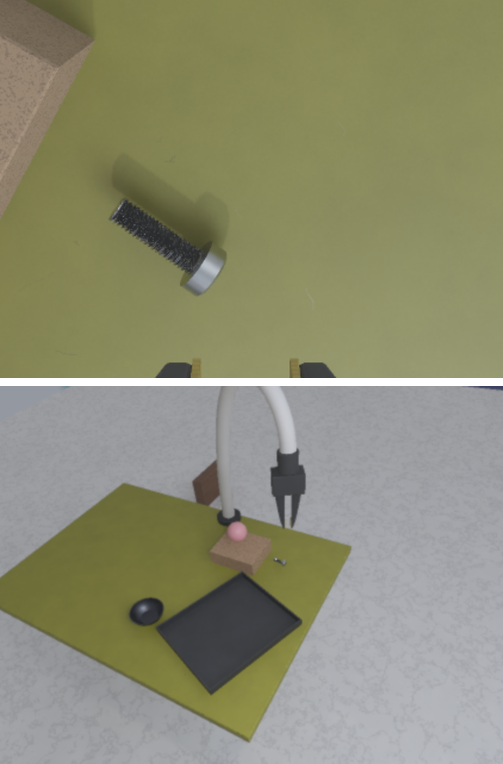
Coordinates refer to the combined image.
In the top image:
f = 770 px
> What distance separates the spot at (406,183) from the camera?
0.272 m
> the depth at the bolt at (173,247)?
0.266 m
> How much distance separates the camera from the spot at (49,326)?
0.291 m
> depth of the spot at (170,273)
0.284 m
